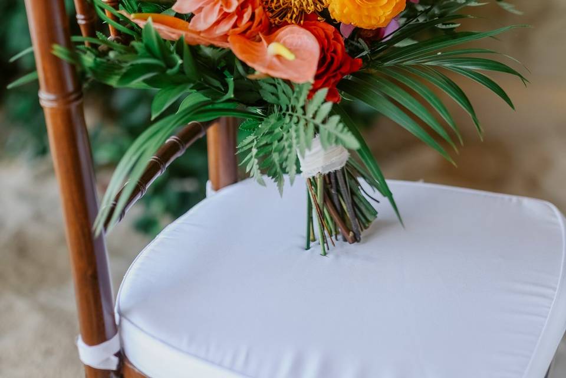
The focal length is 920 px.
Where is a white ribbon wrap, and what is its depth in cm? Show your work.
Location: (322, 159)
Edges: (300, 164), (348, 152)
Size in the image = sqrt((348 - 300)^2 + (164 - 152)^2) = 49 px
Physical size ≈ 5.3 cm
Distance from the camera = focal length * physical size / size in the image = 920 * 5.3 / 49 = 99.5 cm
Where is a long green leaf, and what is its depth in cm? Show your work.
Location: (441, 44)
Edges: (381, 59), (527, 26)
Size in the image = sqrt((527 - 381)^2 + (59 - 26)^2) = 150 px
Physical size ≈ 15.7 cm
Distance from the camera = focal length * physical size / size in the image = 920 * 15.7 / 150 = 96.3 cm
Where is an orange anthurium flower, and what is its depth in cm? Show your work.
Location: (281, 53)
Edges: (230, 47), (318, 58)
Size in the image = sqrt((318 - 230)^2 + (58 - 47)^2) = 89 px
Physical size ≈ 8.2 cm
Distance from the camera = focal length * physical size / size in the image = 920 * 8.2 / 89 = 84.8 cm
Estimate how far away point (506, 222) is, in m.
1.106
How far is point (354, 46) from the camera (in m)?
0.959
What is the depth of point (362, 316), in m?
0.938
